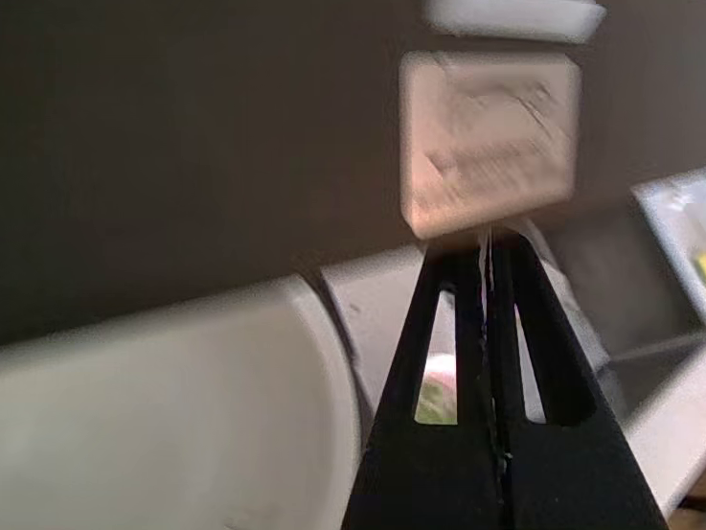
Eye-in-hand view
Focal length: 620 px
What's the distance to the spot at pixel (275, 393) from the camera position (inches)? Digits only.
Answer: 13.7
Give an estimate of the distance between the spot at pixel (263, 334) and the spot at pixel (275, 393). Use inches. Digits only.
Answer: 1.3
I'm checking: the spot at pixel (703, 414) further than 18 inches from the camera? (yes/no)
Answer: yes
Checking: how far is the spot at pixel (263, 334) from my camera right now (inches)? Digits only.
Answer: 13.9
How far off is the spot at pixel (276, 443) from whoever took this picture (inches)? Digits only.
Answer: 13.4
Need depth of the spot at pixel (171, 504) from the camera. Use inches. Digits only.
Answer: 12.8
